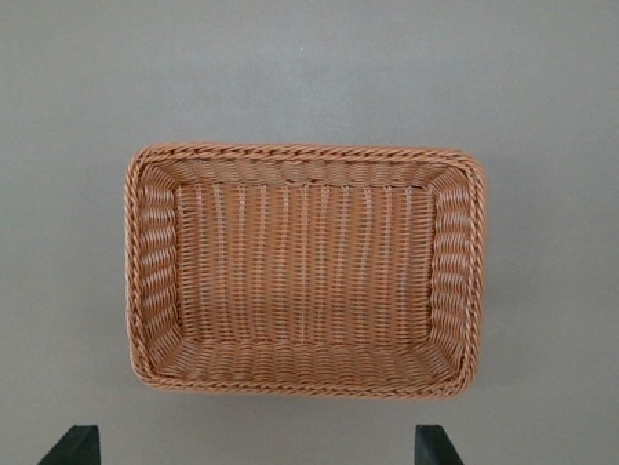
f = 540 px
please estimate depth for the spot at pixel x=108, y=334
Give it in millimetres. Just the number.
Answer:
583
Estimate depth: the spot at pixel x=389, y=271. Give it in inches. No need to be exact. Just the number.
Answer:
23
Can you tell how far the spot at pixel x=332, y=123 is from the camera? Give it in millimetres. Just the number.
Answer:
560
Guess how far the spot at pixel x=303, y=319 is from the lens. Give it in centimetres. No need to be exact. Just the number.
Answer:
58
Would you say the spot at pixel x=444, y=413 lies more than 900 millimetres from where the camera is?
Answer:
no
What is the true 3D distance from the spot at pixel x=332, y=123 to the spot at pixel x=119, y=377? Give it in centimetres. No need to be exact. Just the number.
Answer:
36
